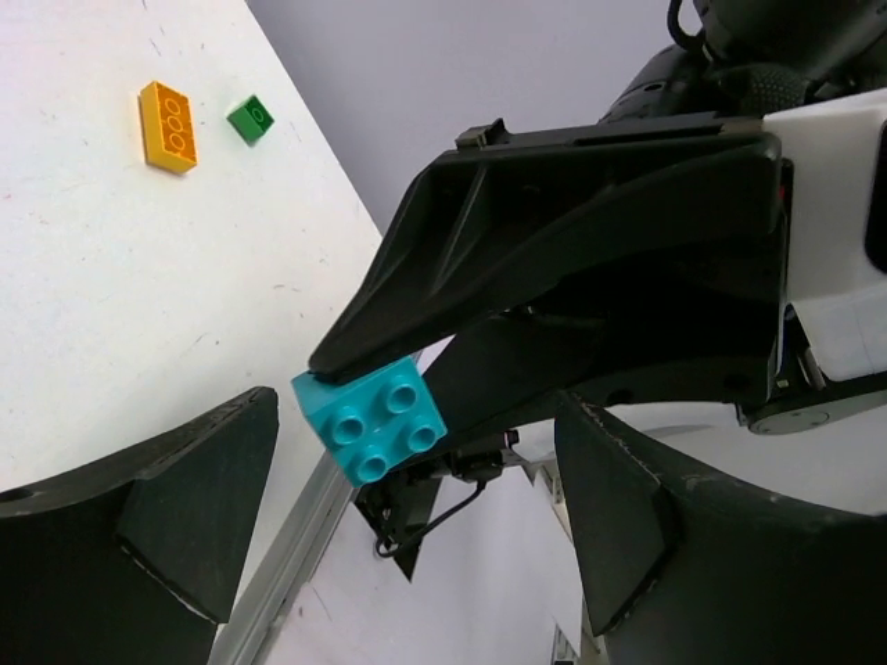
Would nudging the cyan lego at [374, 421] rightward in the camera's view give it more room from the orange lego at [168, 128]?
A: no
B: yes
B: yes
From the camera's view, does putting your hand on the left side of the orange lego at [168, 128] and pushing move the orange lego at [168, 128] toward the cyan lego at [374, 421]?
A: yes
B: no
A: yes
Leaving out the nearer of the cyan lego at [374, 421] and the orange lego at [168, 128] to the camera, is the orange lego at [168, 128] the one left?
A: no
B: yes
B: yes
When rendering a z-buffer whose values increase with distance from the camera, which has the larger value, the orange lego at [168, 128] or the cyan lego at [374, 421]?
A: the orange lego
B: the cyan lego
A: the orange lego
